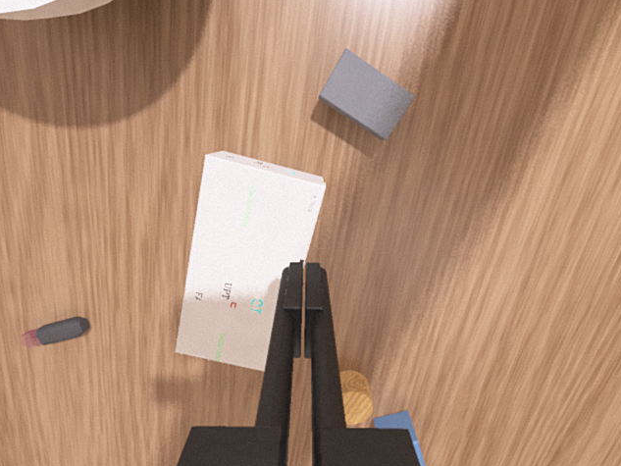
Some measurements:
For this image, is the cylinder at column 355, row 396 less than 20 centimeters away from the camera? No
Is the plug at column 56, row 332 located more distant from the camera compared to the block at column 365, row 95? Yes
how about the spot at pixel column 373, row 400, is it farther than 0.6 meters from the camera No
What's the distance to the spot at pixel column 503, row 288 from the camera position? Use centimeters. About 24.2 centimeters
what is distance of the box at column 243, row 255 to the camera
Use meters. About 0.195 meters
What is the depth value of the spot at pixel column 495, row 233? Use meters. About 0.228 meters
